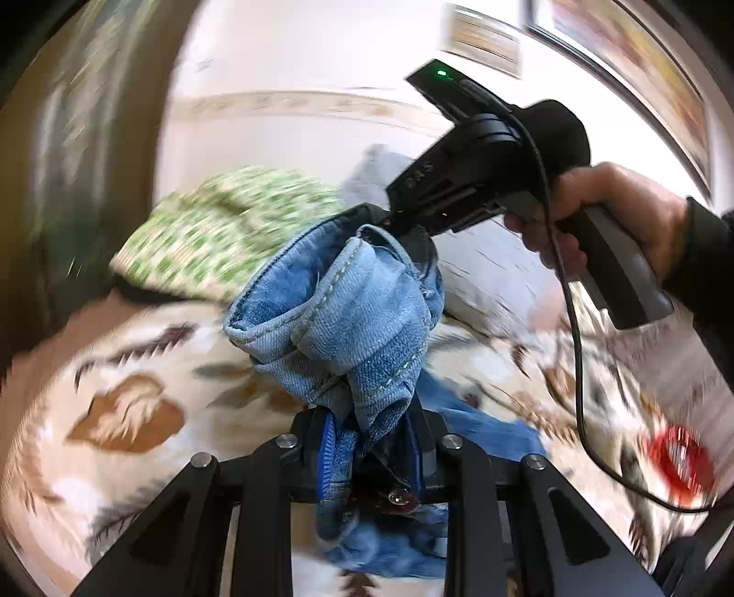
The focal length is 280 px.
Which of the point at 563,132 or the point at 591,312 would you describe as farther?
the point at 591,312

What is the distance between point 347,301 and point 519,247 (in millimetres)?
675

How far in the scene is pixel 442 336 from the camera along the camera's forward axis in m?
0.561

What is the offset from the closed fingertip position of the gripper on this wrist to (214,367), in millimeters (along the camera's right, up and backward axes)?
(-198, -33, -199)

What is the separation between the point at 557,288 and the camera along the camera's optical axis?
71.3cm

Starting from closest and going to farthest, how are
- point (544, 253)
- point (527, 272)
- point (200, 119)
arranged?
point (544, 253), point (527, 272), point (200, 119)

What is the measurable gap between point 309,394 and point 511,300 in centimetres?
57.5

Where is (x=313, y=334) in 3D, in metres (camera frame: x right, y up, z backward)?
(-0.016, -0.006, -0.086)

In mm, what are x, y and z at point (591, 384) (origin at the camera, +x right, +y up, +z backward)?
(505, -153, -468)

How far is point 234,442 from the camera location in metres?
0.240

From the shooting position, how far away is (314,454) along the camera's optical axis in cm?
7.6

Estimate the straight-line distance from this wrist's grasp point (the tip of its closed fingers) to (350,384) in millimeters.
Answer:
42

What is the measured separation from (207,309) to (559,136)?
523 mm

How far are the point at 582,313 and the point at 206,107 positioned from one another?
4.963 ft

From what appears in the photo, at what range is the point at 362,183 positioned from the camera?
2.212 ft

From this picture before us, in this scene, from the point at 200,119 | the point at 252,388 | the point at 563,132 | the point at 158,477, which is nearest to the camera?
the point at 563,132

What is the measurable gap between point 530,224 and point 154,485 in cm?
34.4

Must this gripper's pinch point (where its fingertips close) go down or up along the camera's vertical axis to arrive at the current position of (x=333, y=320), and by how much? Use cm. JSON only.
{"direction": "up", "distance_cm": 3.3}

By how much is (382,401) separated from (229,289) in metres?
0.444

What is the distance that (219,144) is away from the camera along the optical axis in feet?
2.636

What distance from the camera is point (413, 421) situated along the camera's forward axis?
0.090 meters

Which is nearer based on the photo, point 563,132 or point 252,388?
point 563,132

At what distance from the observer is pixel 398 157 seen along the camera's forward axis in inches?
27.52

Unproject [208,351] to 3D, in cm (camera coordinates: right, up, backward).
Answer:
(-22.7, -5.0, -36.1)

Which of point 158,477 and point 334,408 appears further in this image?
point 158,477

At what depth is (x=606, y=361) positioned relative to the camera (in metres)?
0.587

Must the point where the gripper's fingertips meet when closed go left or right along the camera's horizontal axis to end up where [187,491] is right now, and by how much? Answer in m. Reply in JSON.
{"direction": "left", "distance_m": 0.046}
